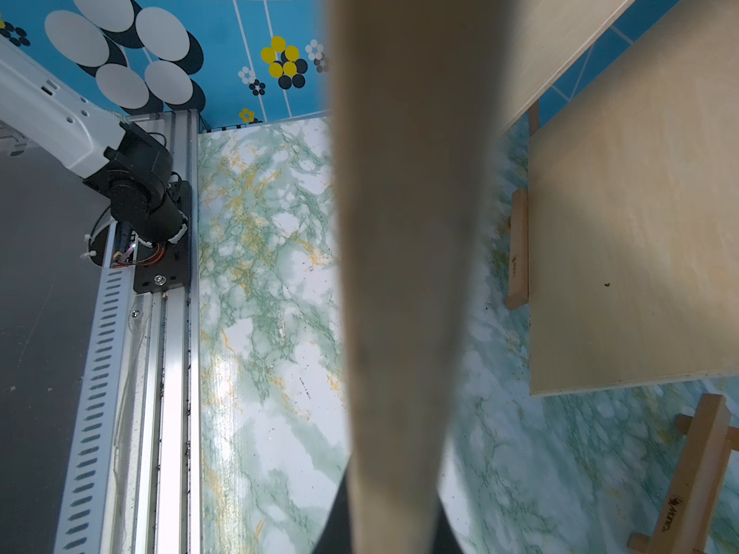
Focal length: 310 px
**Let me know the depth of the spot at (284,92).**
63.9cm from the camera.

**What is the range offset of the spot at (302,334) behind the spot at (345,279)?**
34.1cm more distance.

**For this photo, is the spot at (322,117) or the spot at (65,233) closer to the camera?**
The spot at (65,233) is the nearer one.

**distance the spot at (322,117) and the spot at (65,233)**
It comes to 49.0cm.

